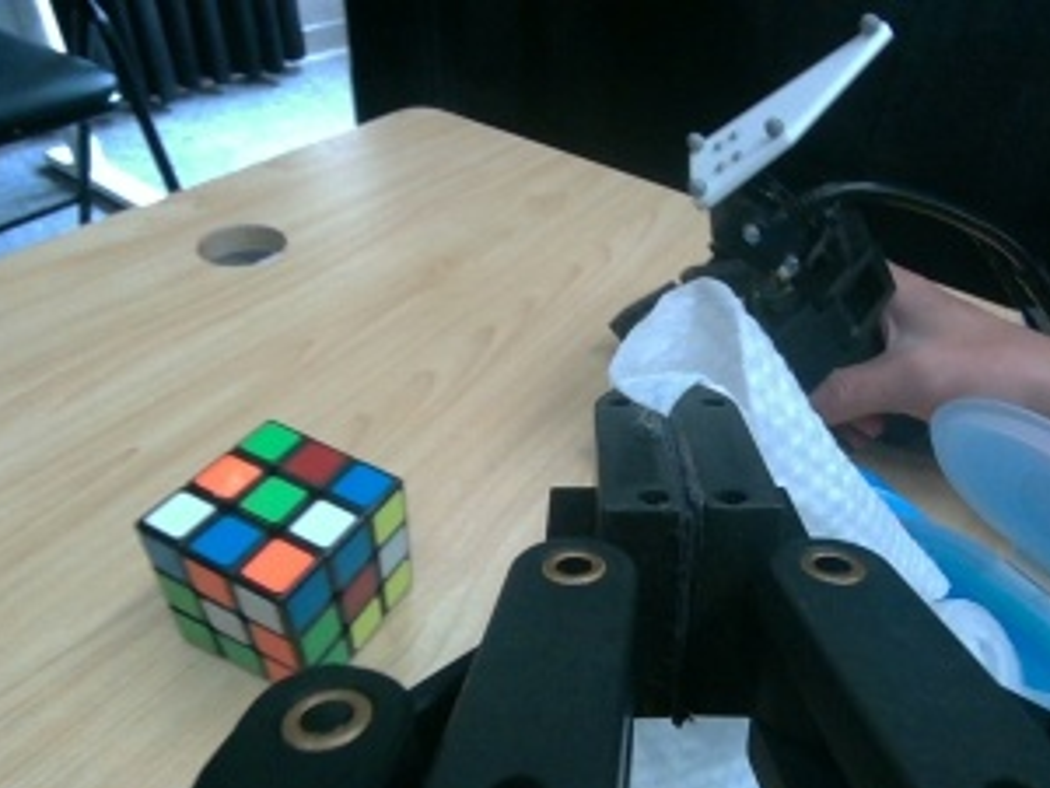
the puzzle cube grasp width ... 3 inches
